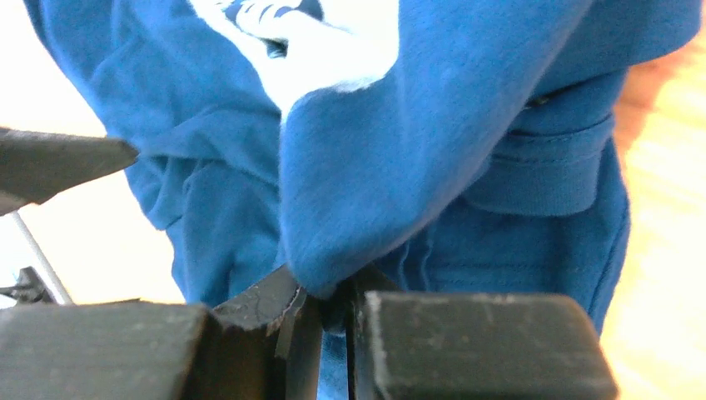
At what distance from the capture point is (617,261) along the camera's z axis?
0.358 ft

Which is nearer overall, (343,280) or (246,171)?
(343,280)

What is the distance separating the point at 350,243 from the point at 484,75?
0.165 ft

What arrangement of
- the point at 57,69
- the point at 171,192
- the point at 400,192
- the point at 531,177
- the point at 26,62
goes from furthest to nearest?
the point at 26,62 → the point at 57,69 → the point at 171,192 → the point at 531,177 → the point at 400,192

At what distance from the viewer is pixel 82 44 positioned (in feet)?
0.747

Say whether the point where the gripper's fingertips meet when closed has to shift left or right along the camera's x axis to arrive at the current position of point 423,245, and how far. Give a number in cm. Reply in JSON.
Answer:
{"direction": "right", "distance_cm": 3.2}

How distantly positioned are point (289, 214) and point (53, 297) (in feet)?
1.461

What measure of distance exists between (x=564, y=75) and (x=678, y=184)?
0.049 meters

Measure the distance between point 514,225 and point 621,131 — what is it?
44 millimetres

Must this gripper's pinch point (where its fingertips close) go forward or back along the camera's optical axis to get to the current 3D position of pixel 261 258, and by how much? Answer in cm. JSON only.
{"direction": "forward", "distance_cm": 2.3}

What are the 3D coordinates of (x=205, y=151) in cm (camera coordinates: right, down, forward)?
(-7.1, -2.3, 17.5)

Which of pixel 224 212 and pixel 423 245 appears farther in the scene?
pixel 224 212

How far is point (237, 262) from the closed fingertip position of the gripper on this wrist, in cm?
5.8

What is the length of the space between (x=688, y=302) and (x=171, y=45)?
0.797 feet

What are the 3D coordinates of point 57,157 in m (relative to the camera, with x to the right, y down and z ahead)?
(-0.124, -0.017, 0.150)

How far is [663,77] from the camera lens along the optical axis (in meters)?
0.106

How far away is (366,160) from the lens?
0.090m

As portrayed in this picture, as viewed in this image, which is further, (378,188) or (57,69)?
(57,69)

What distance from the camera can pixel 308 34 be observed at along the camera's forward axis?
123mm

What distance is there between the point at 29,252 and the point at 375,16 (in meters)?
0.502

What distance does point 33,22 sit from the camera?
0.237 meters

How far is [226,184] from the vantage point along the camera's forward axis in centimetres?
17.8

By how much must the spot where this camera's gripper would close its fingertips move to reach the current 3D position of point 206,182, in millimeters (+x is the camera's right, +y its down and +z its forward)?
(-66, -26, 30)

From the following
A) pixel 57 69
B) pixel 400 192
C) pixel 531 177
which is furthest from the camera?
pixel 57 69

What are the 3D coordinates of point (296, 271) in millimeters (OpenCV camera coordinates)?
(-13, 18, 89)

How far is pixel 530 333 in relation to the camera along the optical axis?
32 mm

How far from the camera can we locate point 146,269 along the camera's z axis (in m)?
0.281
